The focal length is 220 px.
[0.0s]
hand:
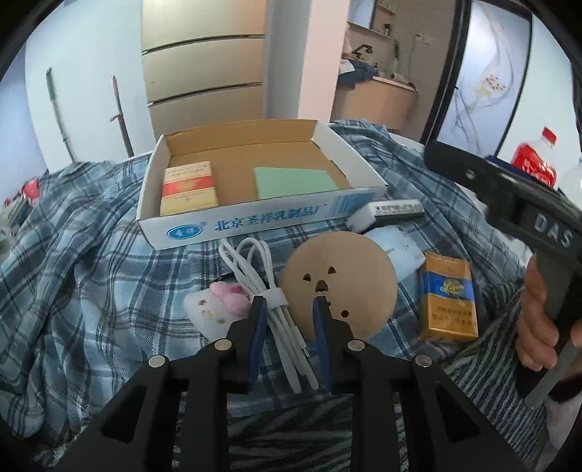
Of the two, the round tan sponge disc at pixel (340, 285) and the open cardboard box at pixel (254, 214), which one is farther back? That's the open cardboard box.
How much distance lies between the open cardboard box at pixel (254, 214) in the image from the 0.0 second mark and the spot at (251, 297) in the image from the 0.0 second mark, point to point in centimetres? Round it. About 7 cm apart.
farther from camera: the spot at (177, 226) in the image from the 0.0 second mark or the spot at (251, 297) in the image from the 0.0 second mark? That would be the spot at (177, 226) in the image from the 0.0 second mark.
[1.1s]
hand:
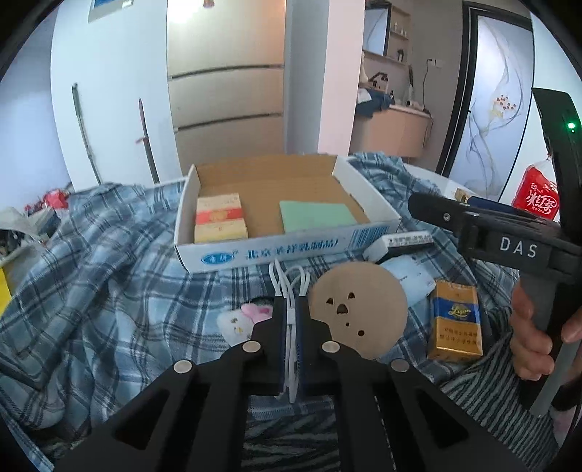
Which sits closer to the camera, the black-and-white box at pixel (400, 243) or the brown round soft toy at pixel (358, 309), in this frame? The brown round soft toy is closest.
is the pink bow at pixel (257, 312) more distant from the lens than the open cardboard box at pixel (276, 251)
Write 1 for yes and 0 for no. 0
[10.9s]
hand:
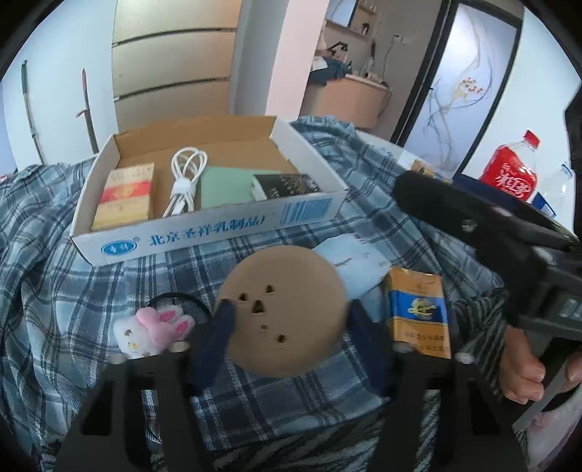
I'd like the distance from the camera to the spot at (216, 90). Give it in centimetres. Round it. Estimated at 78 cm.
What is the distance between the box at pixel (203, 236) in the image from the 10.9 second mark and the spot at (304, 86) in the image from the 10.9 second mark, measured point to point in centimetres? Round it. ~129 cm
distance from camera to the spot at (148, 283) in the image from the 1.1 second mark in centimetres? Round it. 19 cm or so.
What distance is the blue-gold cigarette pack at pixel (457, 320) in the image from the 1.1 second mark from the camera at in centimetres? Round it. 15 cm or so.
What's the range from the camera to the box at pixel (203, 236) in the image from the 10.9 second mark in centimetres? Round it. 17 cm.
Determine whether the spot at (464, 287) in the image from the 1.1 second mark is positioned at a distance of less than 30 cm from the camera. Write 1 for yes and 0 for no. 1
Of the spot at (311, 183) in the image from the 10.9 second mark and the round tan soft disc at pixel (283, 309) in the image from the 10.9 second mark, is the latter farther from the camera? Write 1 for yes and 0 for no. 0
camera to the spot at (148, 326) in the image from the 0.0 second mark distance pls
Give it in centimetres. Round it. Close to 13 cm.
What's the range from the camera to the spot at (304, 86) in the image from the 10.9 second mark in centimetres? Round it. Maybe 106 cm.
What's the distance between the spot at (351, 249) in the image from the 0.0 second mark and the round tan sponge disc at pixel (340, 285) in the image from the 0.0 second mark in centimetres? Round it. My estimate is 3 cm.
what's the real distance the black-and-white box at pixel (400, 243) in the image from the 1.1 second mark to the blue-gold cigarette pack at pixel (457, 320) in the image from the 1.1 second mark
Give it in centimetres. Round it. That's roughly 9 cm.
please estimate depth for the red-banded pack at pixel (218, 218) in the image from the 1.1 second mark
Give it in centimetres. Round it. Looks like 24 cm.
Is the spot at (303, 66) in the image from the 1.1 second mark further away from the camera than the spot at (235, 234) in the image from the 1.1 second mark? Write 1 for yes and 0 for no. 1
